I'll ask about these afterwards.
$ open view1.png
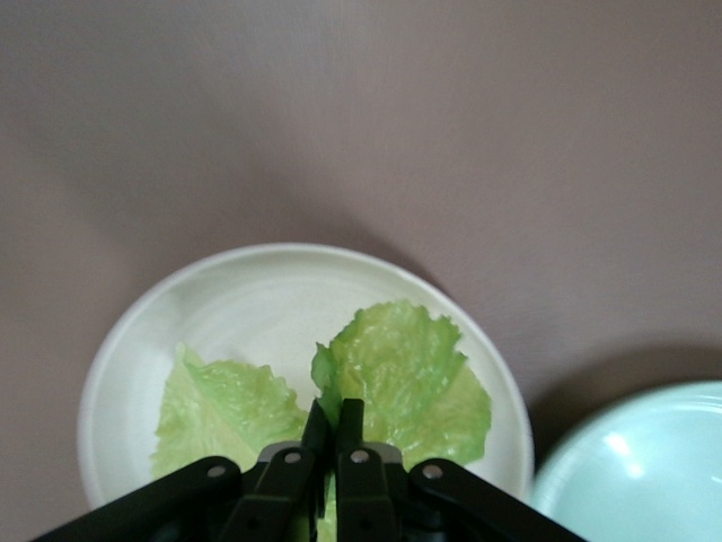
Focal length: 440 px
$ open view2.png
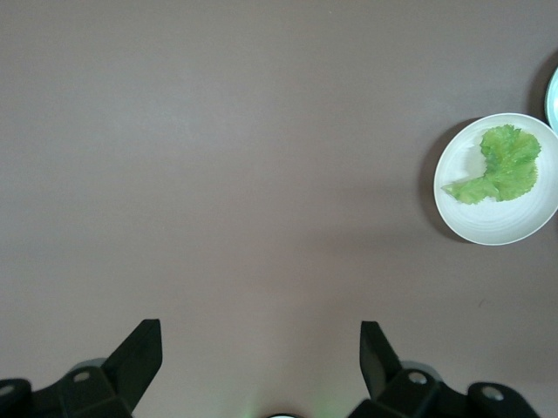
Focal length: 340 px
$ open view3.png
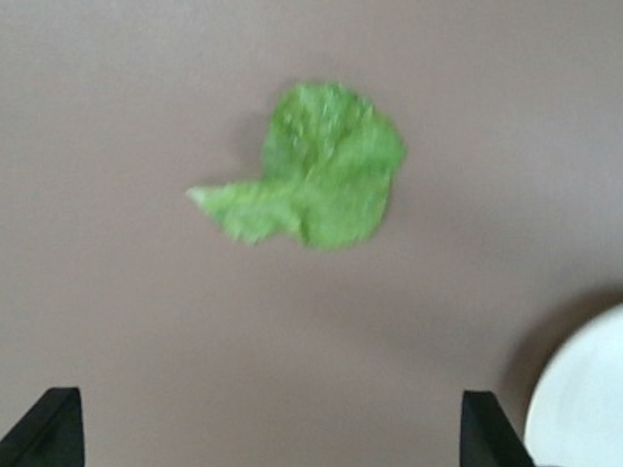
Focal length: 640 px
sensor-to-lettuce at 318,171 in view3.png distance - 50 cm
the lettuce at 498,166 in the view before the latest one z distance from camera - 57 cm
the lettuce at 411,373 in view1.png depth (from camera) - 16 cm
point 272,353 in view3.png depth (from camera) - 54 cm
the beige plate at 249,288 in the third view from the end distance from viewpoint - 21 cm
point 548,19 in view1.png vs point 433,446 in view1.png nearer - point 433,446 in view1.png
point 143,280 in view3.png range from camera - 52 cm
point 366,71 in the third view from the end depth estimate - 20 cm
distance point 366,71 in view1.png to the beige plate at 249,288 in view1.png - 12 cm
